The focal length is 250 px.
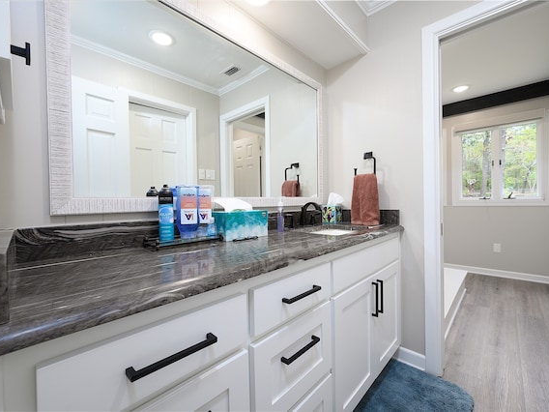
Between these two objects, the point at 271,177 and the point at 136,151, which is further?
the point at 271,177

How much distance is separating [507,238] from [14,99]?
179 inches

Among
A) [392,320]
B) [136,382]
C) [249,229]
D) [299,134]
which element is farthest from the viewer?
[299,134]

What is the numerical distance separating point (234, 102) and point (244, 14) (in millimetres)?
492

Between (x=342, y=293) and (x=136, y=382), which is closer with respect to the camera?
(x=136, y=382)

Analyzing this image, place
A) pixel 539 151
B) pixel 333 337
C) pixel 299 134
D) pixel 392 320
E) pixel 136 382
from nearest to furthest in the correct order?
pixel 136 382, pixel 333 337, pixel 392 320, pixel 299 134, pixel 539 151

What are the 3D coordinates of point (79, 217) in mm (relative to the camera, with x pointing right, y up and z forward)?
(-687, -40, 909)

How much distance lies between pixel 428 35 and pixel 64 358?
2.10 m

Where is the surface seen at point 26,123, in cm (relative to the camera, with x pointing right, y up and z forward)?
(-78, 26, 82)

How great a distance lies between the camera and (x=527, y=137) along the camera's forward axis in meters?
3.05

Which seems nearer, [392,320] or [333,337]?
[333,337]

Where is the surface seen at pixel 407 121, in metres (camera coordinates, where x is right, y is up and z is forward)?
(0.85, 0.54, 1.59)

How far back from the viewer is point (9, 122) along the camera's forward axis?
79 cm

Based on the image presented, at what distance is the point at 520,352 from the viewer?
1652 mm

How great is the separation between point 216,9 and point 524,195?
400 cm

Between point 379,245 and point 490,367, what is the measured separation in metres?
1.11

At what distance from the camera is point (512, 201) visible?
3.11 meters

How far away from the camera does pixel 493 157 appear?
3.28 metres

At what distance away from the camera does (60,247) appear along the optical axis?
2.78ft

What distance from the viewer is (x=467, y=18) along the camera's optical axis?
1.37 m

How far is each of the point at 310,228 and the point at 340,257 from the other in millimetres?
575

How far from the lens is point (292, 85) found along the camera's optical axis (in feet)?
5.81

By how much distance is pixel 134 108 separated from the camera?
1.06 m
